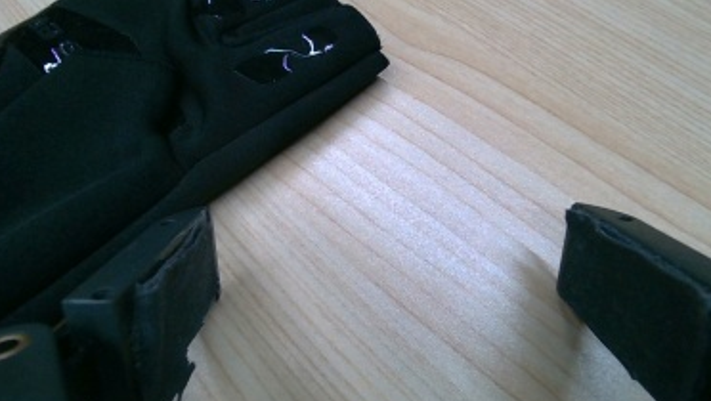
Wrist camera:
Let me know the depth of the spot at pixel (369, 123). Answer in inches. 5.4
Work out how far the spot at pixel (541, 302) is from the camera's viewpoint. Answer in inches. 4.3
Estimate the real-world distance between the spot at pixel (369, 123) and the spot at pixel (689, 321). Answer in inches. 3.8
